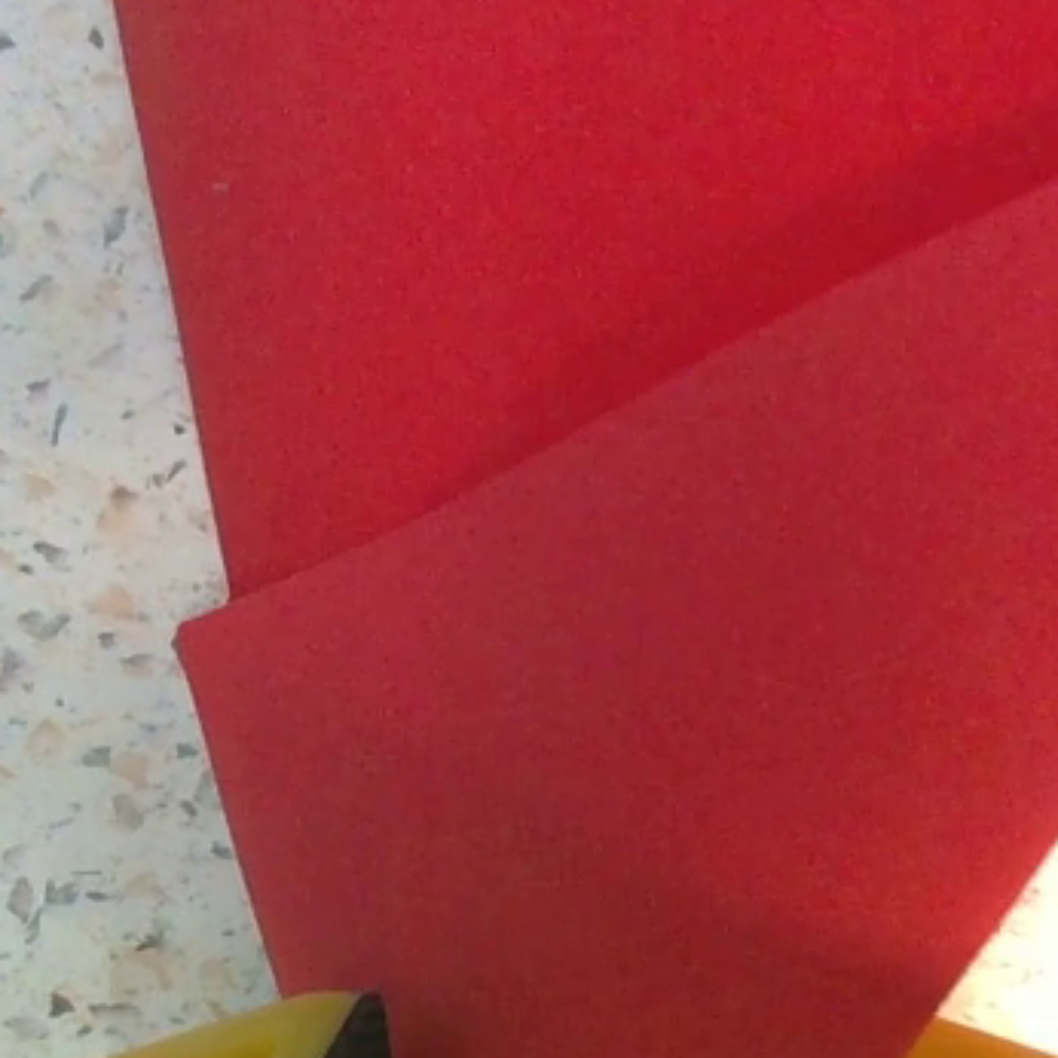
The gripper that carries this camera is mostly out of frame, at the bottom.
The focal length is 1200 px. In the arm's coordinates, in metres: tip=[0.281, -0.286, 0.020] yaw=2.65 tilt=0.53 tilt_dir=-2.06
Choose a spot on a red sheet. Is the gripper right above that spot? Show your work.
Red sheet: at (655, 756)
Going straight down, the gripper lands at: (587, 1056)
Offset right in the picture: about 0.005 m
Offset up in the picture: about 0.024 m
Picture right, in the arm's axes = (cos(yaw), sin(yaw)) = (cos(2.65), sin(2.65)) = (-0.882, 0.472)
Picture up, in the arm's axes = (-sin(yaw), cos(yaw)) = (-0.472, -0.882)
Move = offset right * picture right + offset up * picture up = 0.005 * (-0.882, 0.472) + 0.024 * (-0.472, -0.882) = (-0.016, -0.019) m
Target = tip + move = (0.281, -0.286) + (-0.016, -0.019) = (0.265, -0.305) m
Distance to move = sqrt((-0.016)^2 + (-0.019)^2) = 0.025 m
Lined up (within 0.02 m)? 0.025 >= 0.02, so no
